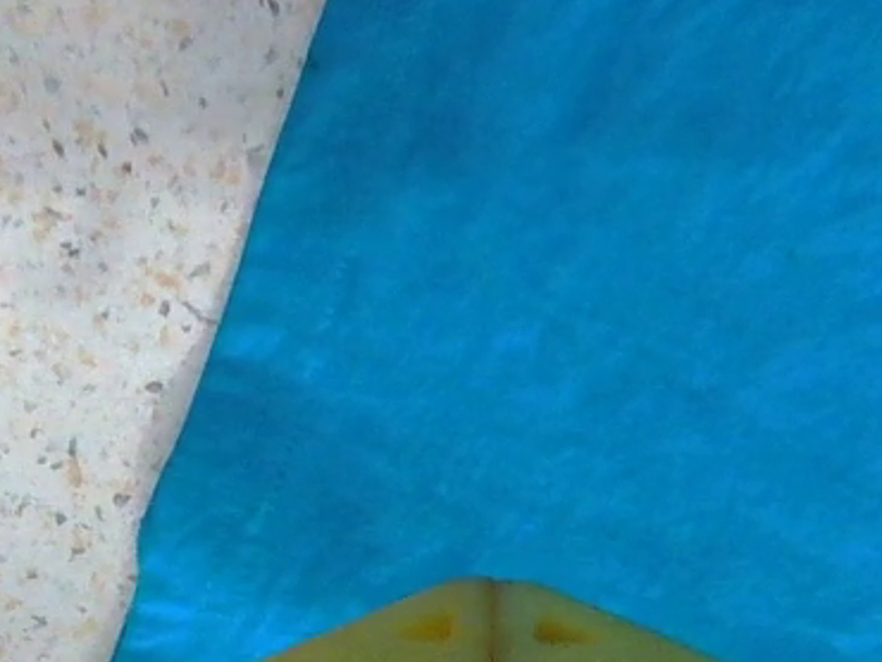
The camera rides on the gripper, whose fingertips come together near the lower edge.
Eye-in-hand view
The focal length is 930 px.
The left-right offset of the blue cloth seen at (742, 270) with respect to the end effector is 4.5 cm right.
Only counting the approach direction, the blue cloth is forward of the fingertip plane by 8.7 cm.
